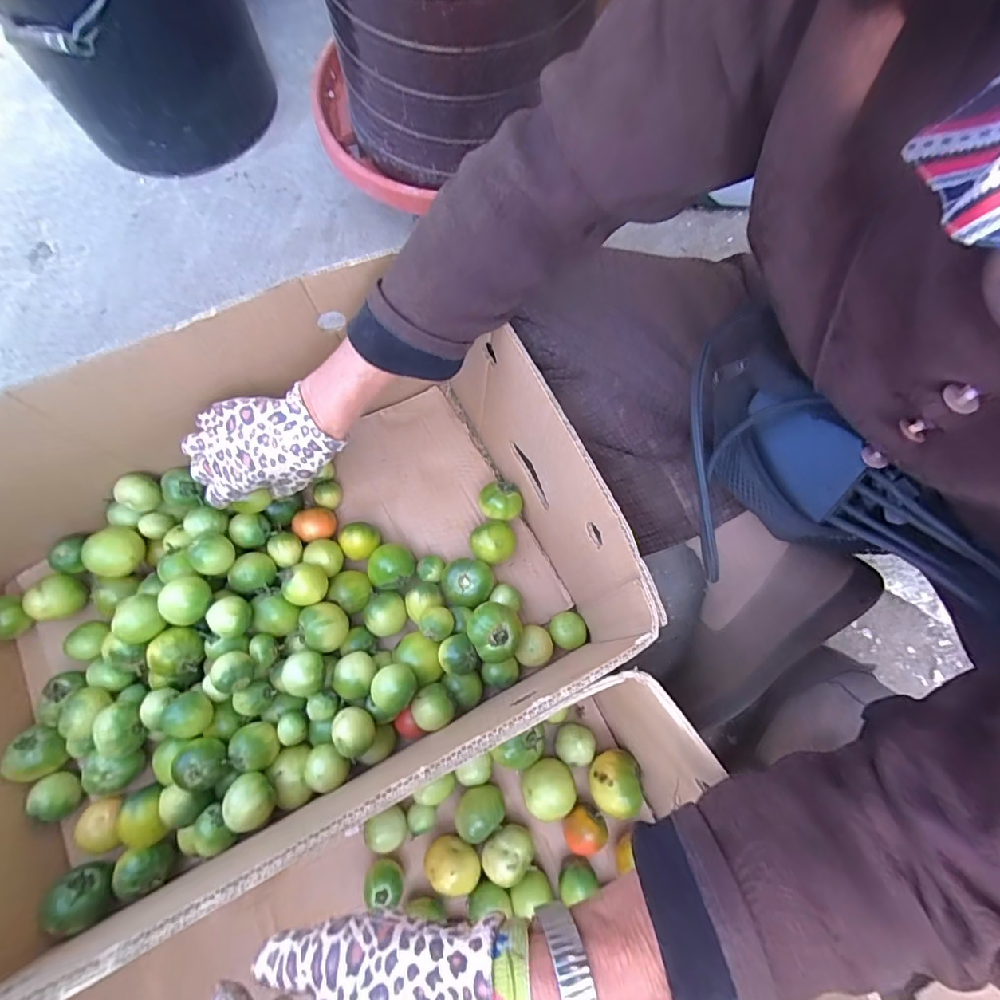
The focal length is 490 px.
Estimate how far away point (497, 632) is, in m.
0.424
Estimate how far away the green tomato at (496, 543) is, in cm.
49.6
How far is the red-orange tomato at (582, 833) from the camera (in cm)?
42.6
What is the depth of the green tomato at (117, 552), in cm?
45.8
